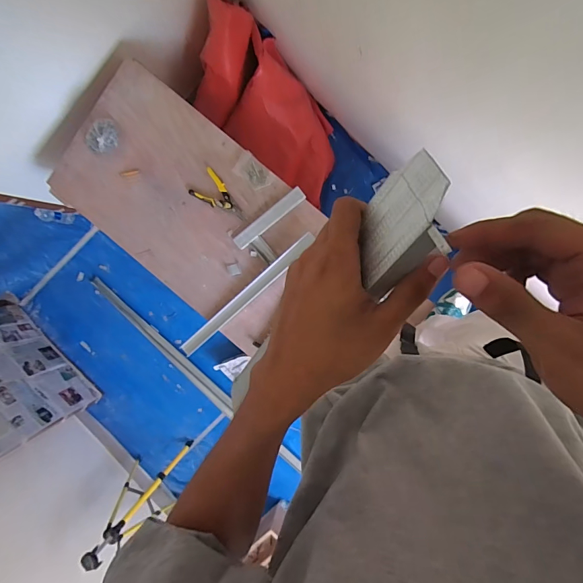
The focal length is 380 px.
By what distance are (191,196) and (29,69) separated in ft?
2.945

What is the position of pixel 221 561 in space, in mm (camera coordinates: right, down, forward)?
(-55, 209, 294)

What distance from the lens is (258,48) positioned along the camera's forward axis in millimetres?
1644

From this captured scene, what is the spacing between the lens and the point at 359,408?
41.8cm

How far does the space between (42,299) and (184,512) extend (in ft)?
8.205

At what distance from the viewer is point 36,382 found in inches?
84.56

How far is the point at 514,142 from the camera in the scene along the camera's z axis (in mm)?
906

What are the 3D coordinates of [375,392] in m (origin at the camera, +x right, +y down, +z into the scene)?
(0.093, 0.111, 0.417)

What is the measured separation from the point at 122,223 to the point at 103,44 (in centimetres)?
98.5

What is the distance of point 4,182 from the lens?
1.555 meters

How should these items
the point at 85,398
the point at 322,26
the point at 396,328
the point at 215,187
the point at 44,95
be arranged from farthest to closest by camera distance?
the point at 85,398 > the point at 44,95 > the point at 215,187 > the point at 322,26 > the point at 396,328

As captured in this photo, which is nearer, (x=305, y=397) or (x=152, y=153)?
(x=305, y=397)

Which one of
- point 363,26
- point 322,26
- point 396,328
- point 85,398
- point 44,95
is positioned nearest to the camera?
point 396,328

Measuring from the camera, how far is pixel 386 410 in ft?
1.319

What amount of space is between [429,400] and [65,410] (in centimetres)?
230.7

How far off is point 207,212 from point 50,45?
1041mm

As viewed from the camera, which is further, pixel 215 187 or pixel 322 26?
pixel 215 187

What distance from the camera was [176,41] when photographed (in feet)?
5.404

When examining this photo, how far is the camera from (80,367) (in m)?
2.382

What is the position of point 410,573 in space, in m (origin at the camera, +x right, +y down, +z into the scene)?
(0.074, 0.175, 0.235)

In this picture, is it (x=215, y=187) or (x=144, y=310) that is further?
(x=144, y=310)

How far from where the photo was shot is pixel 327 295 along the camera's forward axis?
248 millimetres

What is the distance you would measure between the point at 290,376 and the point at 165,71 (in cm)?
182.8
